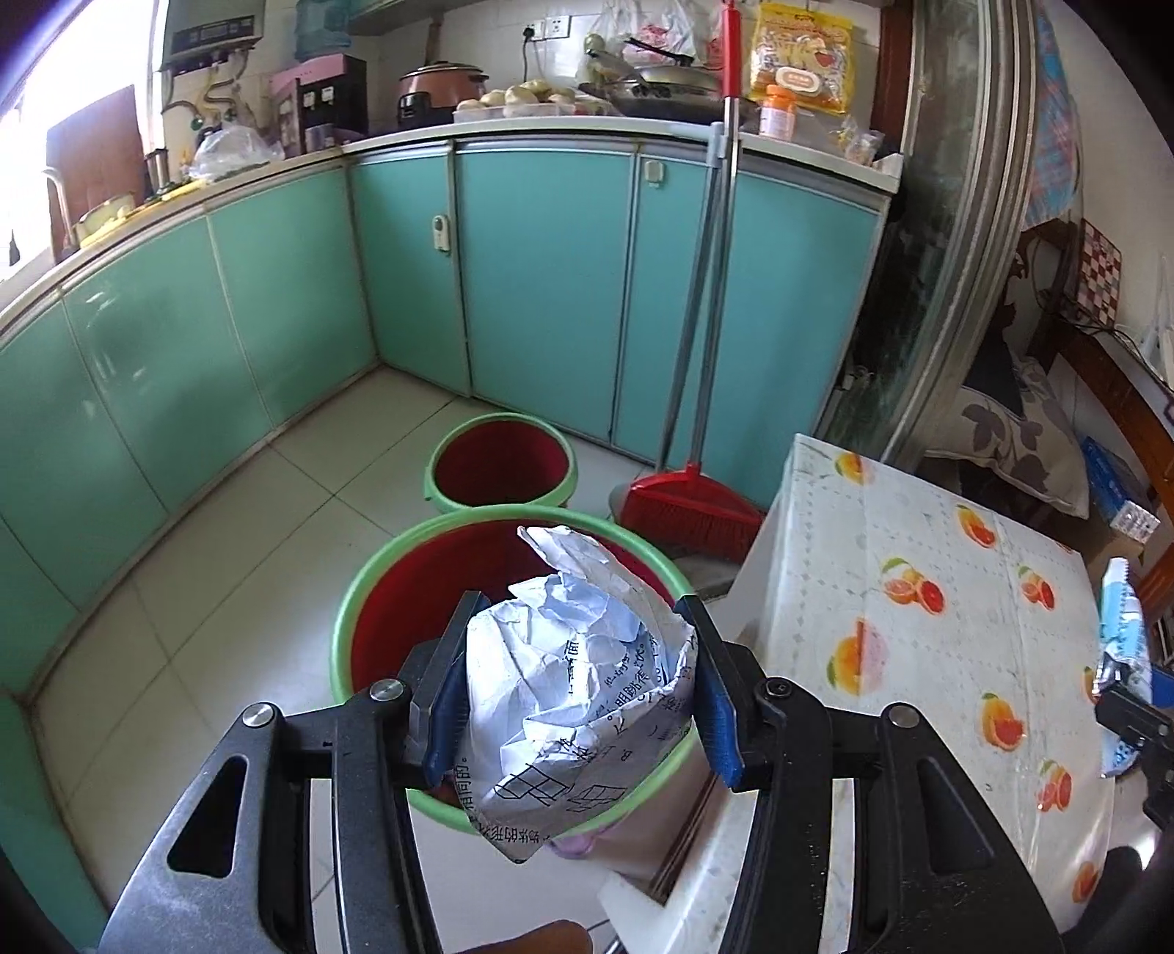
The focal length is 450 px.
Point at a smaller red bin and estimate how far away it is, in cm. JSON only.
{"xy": [501, 463], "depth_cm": 85.7}
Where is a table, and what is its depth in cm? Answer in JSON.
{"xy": [918, 624], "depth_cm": 30.6}
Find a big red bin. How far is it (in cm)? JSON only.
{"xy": [367, 624], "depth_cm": 28.2}
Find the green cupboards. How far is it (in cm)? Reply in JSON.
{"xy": [544, 294], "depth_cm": 90.9}
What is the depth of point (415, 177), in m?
0.838
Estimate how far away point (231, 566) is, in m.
0.813
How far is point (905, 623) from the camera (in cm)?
30.9
